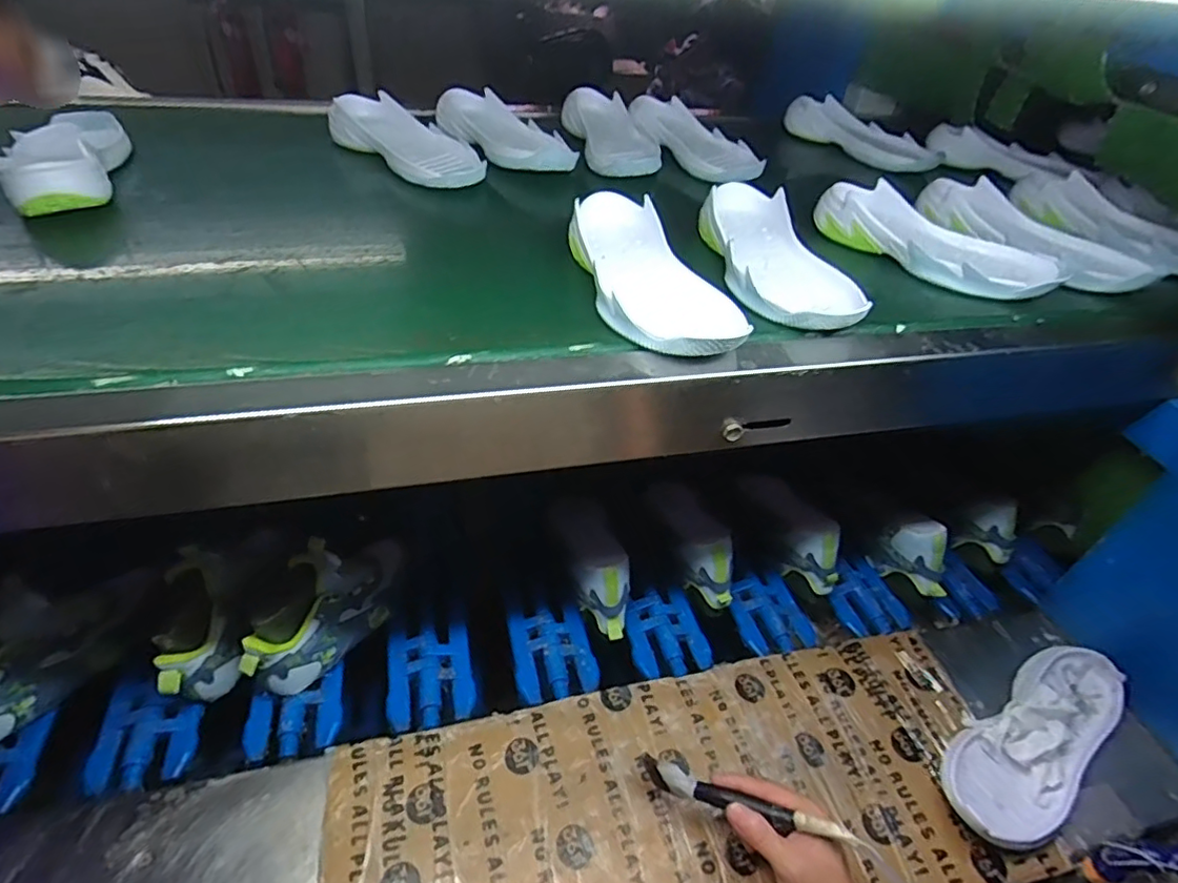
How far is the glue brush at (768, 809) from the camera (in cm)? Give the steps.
Edges: (644, 767), (856, 845)
Real size across the view ≈ 19.3 cm
Apparent size = sqrt((856 - 644)^2 + (845 - 767)^2) = 226 px
Focal length ≈ 620 px
Depth = focal length * real size / apparent size = 620 * 19.3 / 226 = 52.9 cm
